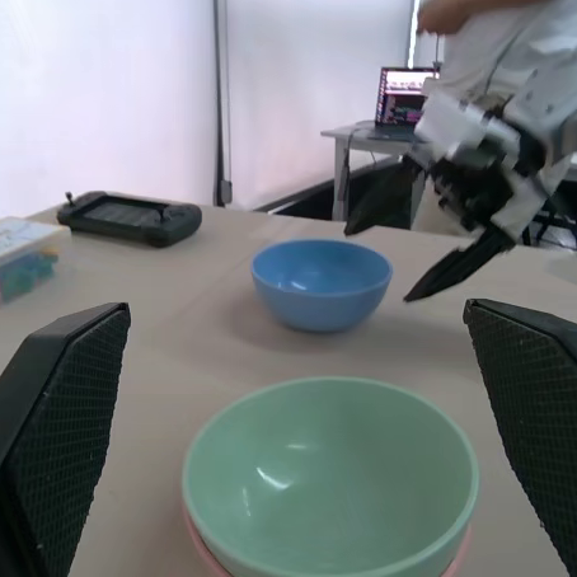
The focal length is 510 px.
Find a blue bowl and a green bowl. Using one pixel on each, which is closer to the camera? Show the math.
Blue bowl: pixel (320, 282), depth ~ 52.3 cm
Green bowl: pixel (331, 477), depth ~ 29.2 cm
Comparison: 29.2 < 52.3
Closer: green bowl
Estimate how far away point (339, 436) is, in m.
0.297
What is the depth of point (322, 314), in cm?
44.1
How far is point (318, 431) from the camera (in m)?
0.301
